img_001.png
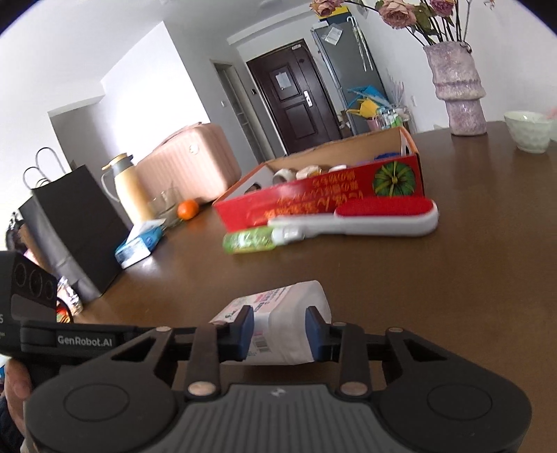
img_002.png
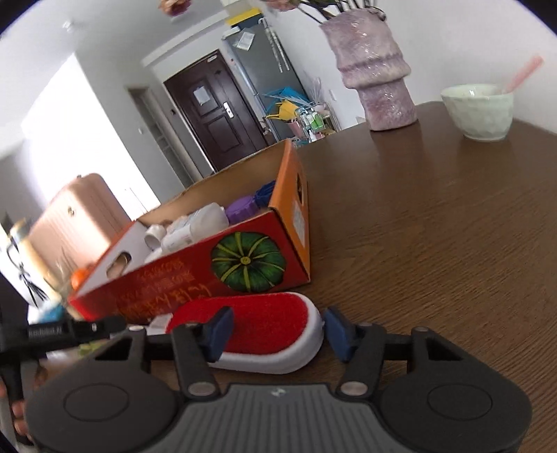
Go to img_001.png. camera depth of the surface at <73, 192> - 0.51 m
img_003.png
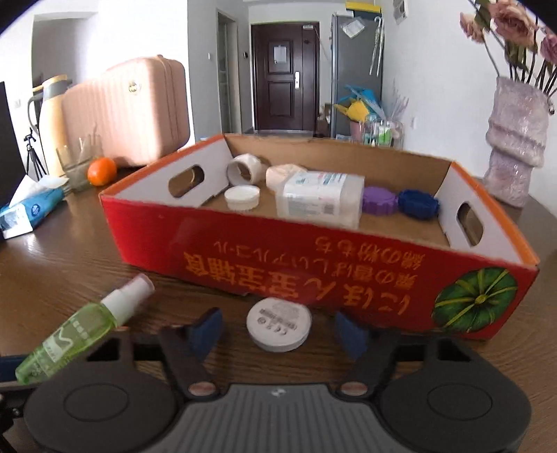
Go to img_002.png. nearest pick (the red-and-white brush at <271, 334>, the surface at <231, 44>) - the red-and-white brush at <271, 334>
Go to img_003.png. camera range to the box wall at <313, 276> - 0.15 m
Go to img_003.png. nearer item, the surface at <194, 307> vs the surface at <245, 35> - the surface at <194, 307>
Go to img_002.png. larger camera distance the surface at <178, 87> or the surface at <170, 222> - the surface at <178, 87>
